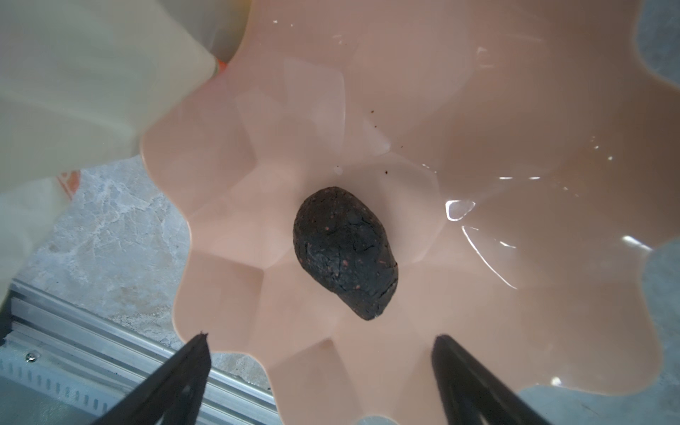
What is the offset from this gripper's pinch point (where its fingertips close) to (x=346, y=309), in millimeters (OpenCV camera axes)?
(15, 14, 74)

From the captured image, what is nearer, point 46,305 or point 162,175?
point 162,175

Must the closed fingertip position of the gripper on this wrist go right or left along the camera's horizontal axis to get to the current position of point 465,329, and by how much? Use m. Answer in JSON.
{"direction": "right", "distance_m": 0.092}

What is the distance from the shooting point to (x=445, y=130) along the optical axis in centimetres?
14.4

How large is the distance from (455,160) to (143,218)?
23.8 centimetres

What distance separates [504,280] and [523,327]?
0.083 feet

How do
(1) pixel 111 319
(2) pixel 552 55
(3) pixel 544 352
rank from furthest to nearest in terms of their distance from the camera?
(1) pixel 111 319 → (3) pixel 544 352 → (2) pixel 552 55

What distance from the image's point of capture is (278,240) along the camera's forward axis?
163 millimetres

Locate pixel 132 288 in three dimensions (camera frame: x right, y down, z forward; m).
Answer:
(-0.175, 0.065, 0.217)

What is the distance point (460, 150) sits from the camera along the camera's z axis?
0.147 metres

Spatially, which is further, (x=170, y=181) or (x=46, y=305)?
(x=46, y=305)

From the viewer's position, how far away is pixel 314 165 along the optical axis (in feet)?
0.520

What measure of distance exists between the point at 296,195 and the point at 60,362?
318 millimetres

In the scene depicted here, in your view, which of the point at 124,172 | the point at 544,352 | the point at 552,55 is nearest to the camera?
the point at 552,55

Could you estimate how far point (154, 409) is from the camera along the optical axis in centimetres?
6.4

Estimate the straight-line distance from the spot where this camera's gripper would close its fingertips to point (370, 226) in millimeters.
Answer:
59

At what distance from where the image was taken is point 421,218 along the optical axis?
0.542 ft

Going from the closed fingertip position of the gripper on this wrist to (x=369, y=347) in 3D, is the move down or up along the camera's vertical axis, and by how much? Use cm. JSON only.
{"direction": "down", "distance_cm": 3.5}

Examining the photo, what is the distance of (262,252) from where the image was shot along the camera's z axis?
159 millimetres

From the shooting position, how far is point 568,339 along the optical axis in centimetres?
12.7

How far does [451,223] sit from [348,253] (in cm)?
8.6

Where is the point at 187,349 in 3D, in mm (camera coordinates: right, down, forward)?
(-48, 44, 83)

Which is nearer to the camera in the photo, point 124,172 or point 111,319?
point 124,172

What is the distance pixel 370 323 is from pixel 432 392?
5.2 centimetres

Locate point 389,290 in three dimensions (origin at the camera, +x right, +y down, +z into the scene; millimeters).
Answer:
(37, 42, 137)

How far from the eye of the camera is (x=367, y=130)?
15.0 cm
